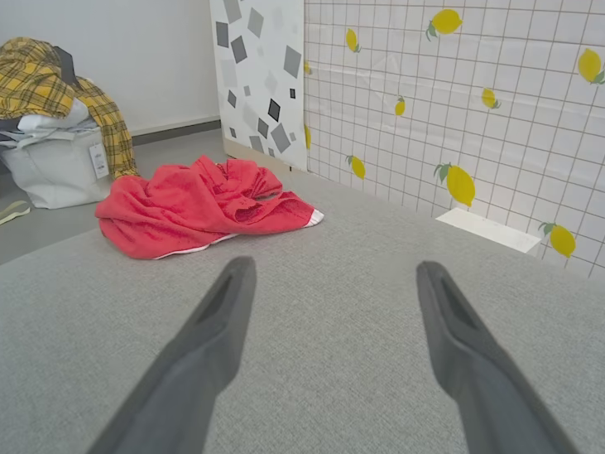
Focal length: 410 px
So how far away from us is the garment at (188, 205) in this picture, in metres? Around 0.465 metres.
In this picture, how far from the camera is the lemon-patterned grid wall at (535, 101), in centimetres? Depth: 80.5 centimetres.
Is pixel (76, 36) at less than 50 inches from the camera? No
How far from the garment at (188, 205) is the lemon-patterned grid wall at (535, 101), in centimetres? 72.4 centimetres
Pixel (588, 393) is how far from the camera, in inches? That's 10.3 inches.
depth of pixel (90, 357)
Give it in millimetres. The depth is 323 millimetres.
